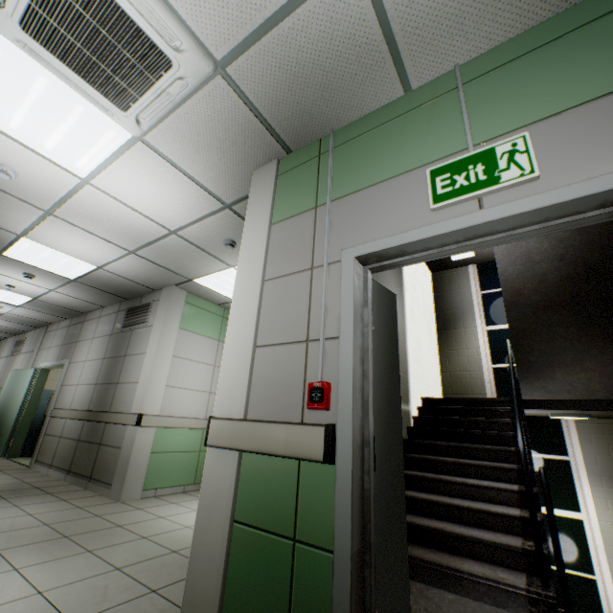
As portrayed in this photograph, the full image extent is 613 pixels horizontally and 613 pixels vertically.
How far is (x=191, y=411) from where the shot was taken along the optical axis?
17.5 ft

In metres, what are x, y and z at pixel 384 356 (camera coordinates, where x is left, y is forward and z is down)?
(-0.50, 1.97, 0.32)

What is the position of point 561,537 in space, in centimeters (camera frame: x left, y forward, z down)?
(-444, 534, 403)

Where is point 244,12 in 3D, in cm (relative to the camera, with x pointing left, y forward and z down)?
(35, 174, -167)

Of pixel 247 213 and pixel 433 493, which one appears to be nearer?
pixel 247 213

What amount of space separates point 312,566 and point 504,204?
75.2 inches

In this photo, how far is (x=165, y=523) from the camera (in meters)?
3.49

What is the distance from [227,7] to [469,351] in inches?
284

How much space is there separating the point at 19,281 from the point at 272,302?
621 cm

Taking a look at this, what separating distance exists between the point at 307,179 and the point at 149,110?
50.0 inches

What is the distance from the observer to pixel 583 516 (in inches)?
207

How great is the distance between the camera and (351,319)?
1.71m

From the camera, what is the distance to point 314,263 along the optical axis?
80.5 inches

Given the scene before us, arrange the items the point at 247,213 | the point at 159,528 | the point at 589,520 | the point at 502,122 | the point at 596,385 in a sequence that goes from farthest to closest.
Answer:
1. the point at 589,520
2. the point at 596,385
3. the point at 159,528
4. the point at 247,213
5. the point at 502,122

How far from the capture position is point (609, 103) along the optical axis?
4.48 feet

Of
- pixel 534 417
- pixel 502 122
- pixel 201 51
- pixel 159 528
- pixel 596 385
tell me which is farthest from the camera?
pixel 534 417

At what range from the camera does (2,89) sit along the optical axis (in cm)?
226

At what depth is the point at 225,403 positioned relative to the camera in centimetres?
203

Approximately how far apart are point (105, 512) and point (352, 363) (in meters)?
4.05

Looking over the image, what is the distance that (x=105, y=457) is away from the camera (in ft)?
15.7

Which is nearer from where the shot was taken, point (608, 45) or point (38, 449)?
point (608, 45)

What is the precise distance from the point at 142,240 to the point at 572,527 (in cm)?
835

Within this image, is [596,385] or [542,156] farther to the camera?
[596,385]
